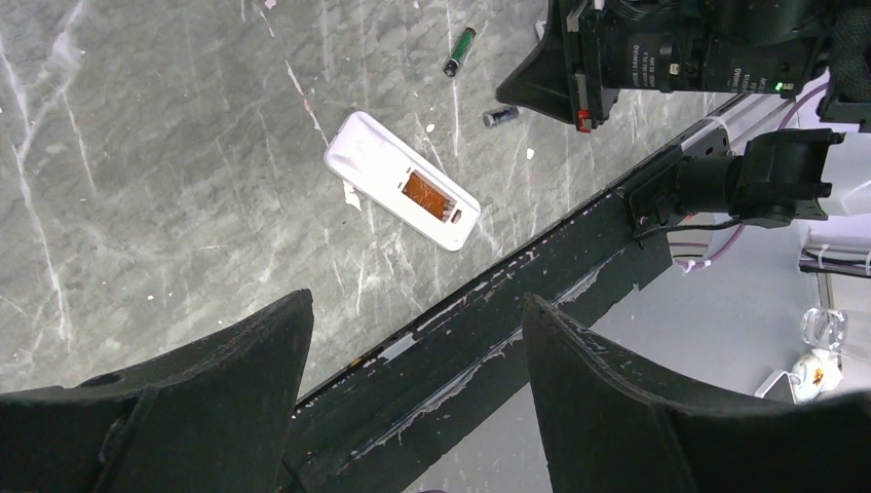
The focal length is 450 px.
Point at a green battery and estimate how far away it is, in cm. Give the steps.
Location: (463, 41)
Edges: (447, 76), (471, 29)
Apparent size = sqrt((471 - 447)^2 + (76 - 29)^2) = 53 px
True size ≈ 4.5 cm
Depth = focal length * true size / apparent size = 450 * 4.5 / 53 = 38.2 cm
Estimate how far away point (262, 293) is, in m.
0.311
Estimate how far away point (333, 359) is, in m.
0.340
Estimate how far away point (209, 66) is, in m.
0.281
